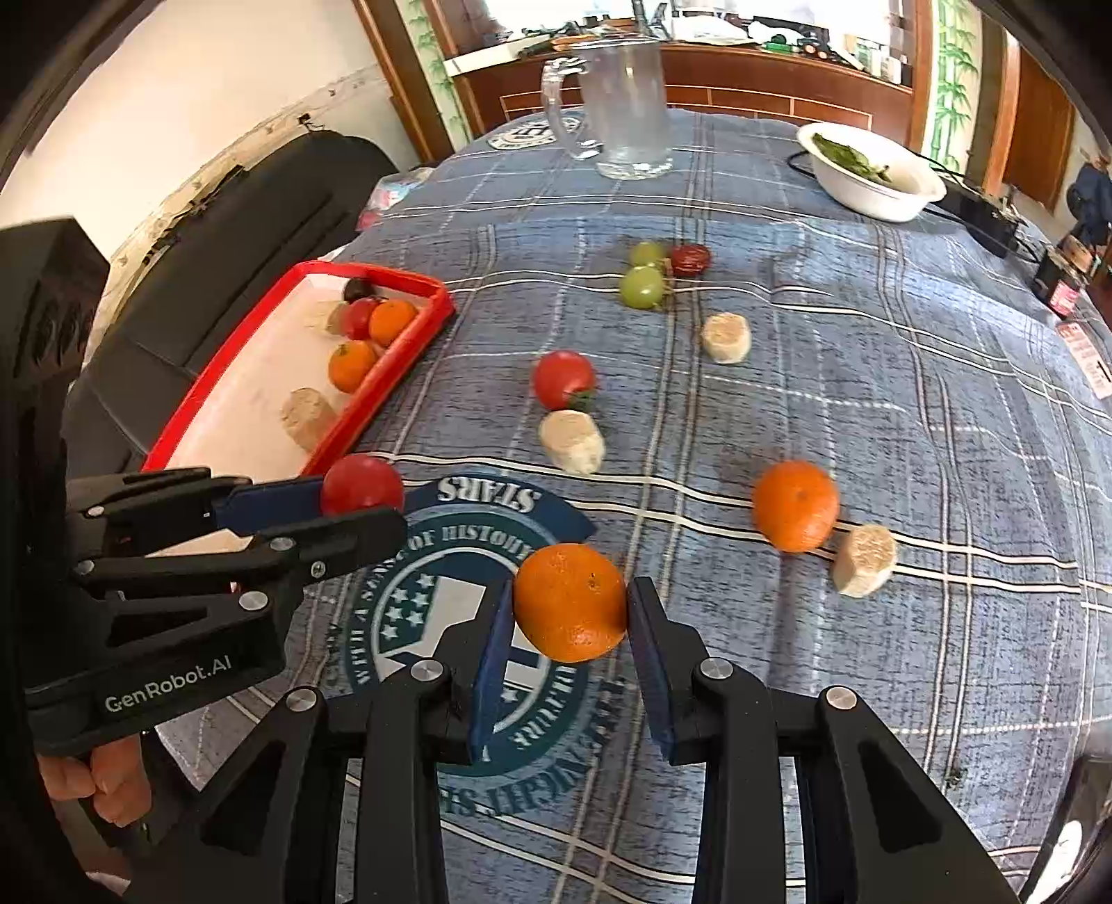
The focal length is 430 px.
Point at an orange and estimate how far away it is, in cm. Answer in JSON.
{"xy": [572, 602], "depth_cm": 11.1}
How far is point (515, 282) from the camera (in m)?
0.276
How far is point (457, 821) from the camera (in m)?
0.132
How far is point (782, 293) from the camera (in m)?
0.224
